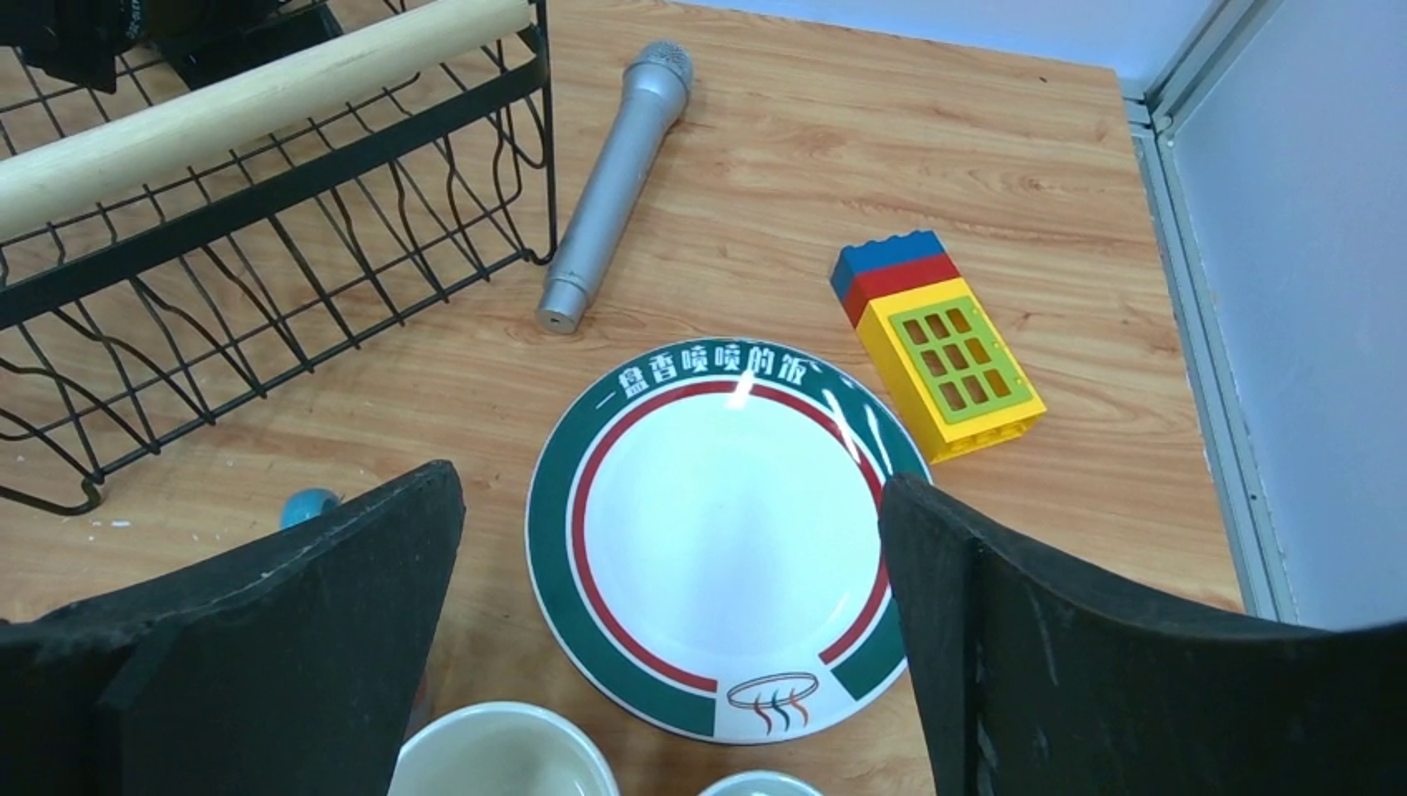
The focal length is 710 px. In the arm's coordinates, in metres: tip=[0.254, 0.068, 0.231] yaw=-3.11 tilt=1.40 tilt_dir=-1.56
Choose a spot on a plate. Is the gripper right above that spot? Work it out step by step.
Plate: at (725, 451)
Where the gripper would land: (651, 651)
Error right in the image ~ 0.036 m
Error up in the image ~ 0.102 m
Image right, in the arm's axes = (cos(yaw), sin(yaw)) = (cos(-3.11), sin(-3.11)) = (-1.000, -0.032)
Image up, in the arm's axes = (-sin(yaw), cos(yaw)) = (0.032, -1.000)
Move = error right * image right + error up * image up = 0.036 * (-1.000, -0.032) + 0.102 * (0.032, -1.000) = (-0.033, -0.103) m
New position = tip + move = (0.254, 0.068) + (-0.033, -0.103) = (0.221, -0.035) m
Length of the move = sqrt((-0.033)**2 + (-0.103)**2) = 0.108 m
Lined up (within 0.02 m)? 0.108 >= 0.02, so no
